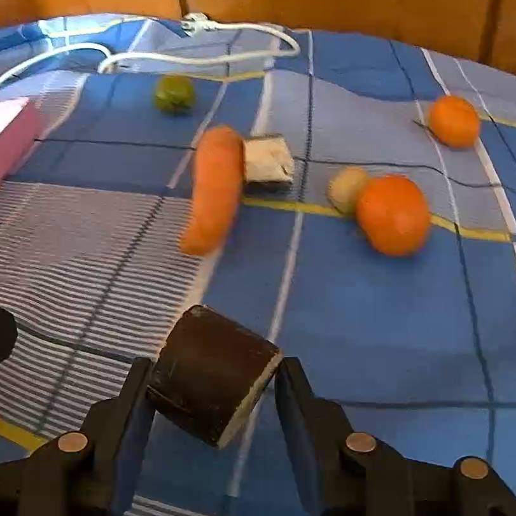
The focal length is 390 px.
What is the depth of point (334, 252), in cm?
18.6
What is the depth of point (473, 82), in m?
0.308
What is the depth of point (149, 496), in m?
0.116
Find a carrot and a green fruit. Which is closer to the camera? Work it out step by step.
Carrot: pixel (217, 175), depth: about 20.2 cm
Green fruit: pixel (175, 90), depth: about 27.7 cm
Depths: 20.2 < 27.7
Closer to the camera: carrot
